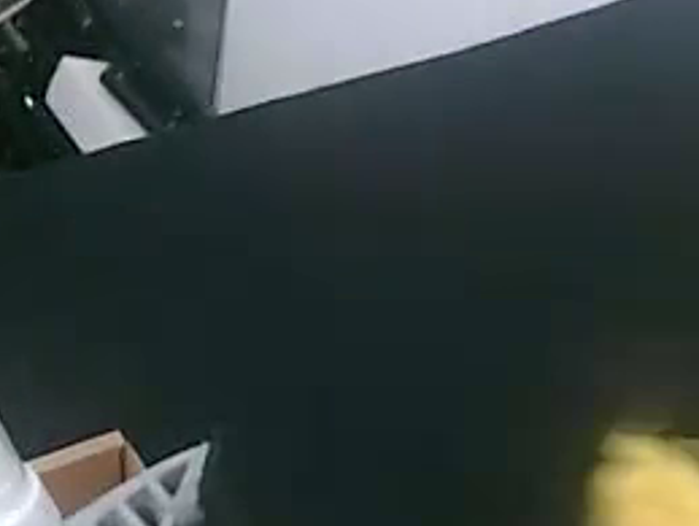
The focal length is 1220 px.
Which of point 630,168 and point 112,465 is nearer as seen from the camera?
point 112,465

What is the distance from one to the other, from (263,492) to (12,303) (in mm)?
150

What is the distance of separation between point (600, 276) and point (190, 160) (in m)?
0.216

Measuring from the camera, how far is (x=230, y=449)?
50.6cm

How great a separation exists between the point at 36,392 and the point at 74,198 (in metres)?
0.123

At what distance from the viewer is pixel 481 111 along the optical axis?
27.08 inches

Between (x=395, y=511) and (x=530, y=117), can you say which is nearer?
(x=395, y=511)

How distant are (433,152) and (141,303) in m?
0.188

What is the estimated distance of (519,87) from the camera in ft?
2.321

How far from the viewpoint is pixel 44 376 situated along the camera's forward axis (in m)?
0.524

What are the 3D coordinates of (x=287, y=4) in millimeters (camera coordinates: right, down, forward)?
(-69, -289, 1361)

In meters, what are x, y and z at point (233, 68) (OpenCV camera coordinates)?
(-0.145, -0.244, 1.530)

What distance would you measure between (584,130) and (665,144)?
0.045 metres

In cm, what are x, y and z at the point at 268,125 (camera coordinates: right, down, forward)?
(-4.4, -7.4, 65.7)

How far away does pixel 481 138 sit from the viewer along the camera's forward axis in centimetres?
66.9

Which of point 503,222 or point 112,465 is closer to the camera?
point 112,465

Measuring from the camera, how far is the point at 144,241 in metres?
0.587

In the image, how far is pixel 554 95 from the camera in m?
0.707

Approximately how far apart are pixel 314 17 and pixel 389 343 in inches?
32.83

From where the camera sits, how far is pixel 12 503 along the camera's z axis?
33.5cm

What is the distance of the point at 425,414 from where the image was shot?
0.526 m
